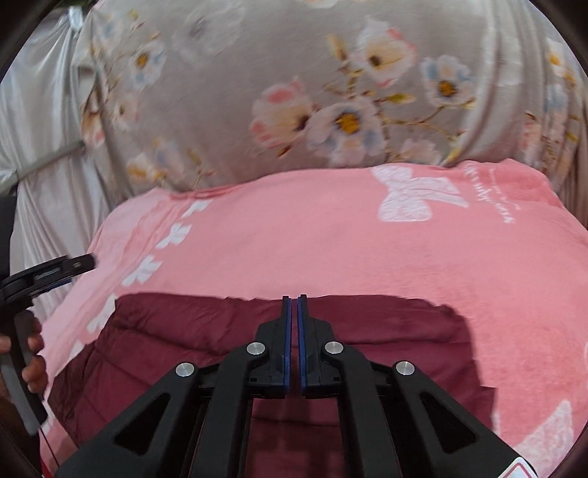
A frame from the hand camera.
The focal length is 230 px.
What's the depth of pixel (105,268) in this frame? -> Roughly 50.5 cm
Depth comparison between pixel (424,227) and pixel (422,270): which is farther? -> Pixel (424,227)
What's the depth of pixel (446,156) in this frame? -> Roughly 51.6 cm
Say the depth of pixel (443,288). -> Roughly 24.6 cm
